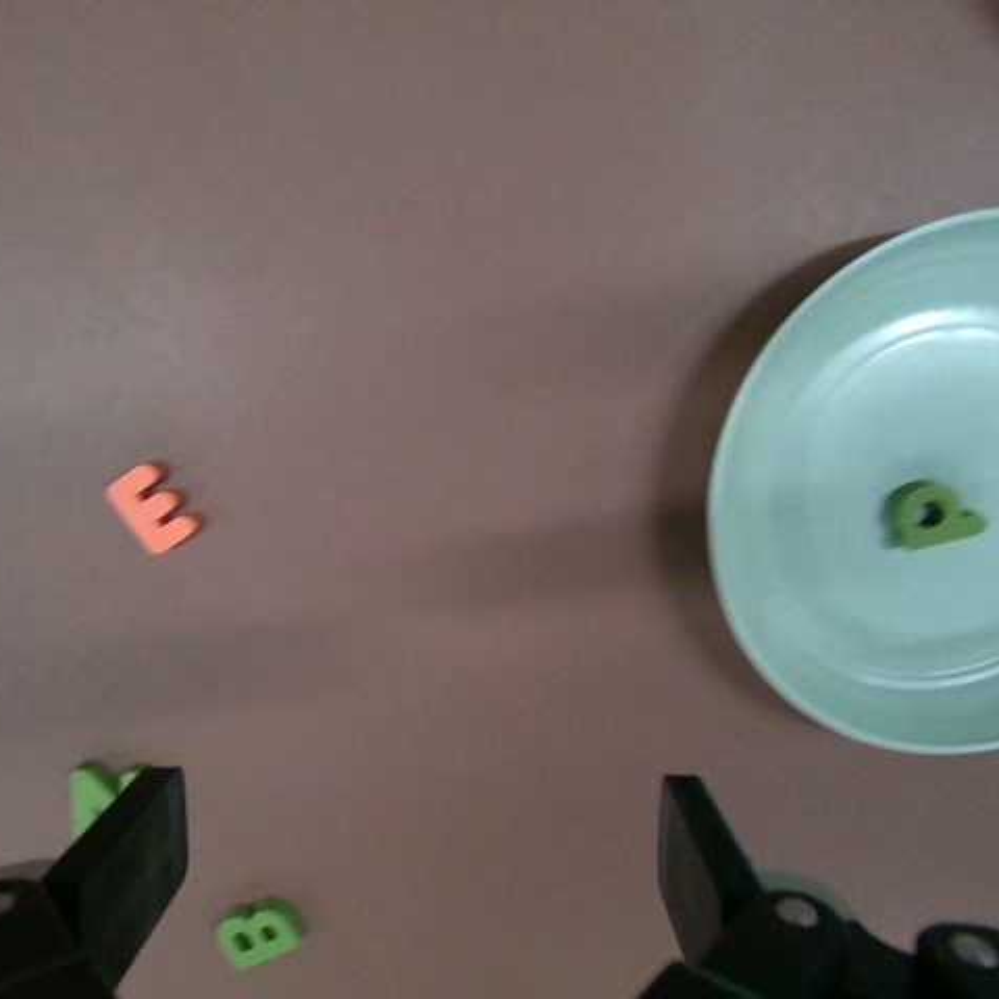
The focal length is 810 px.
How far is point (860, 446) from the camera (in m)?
0.303
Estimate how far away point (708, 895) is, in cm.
11.7
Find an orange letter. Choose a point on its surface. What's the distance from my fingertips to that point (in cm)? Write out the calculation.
Where the fingertips would meet: pixel (424, 813), depth ~ 16.4 cm
Orange letter: pixel (146, 510), depth ~ 30.1 cm
Forward = object depth - fingertip depth = 30.1 - 16.4 = 13.7 cm
Right of the fingertips ~ -11.2 cm
Down from the fingertips ~ -6.1 cm
Straight-line distance = sqrt(forward**2 + right**2 + down**2) = sqrt(13.7**2 + (-11.2)**2 + (-6.1)**2) = 18.7 cm
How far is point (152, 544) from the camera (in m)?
0.303
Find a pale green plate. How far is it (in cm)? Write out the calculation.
Location: (960, 359)
Edge pixels: (920, 229), (920, 750)
Span in the image = 750 - 229 = 521 px
Physical span ~ 19.1 cm
Depth = focal length * physical span / span in the image = 810 * 19.1 / 521 = 29.7 cm
